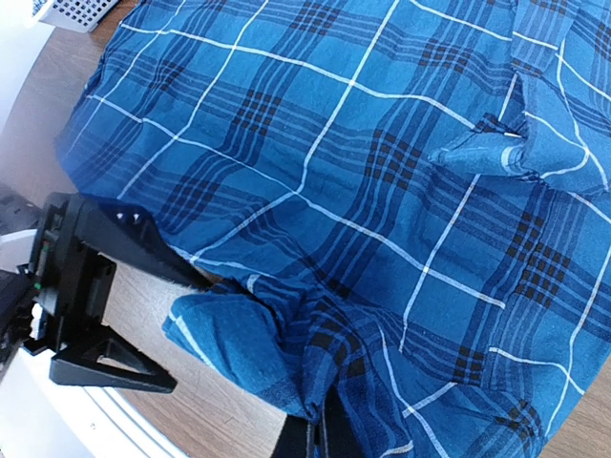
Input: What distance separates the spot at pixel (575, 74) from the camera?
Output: Roughly 6.6in.
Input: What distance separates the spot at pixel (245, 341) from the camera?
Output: Roughly 3.4in.
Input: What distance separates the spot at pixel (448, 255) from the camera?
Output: Roughly 7.9in.
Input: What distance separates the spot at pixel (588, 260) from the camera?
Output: Roughly 6.7in.
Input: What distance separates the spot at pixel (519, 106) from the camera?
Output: Roughly 7.4in.
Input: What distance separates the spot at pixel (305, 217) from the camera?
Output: Roughly 9.1in.
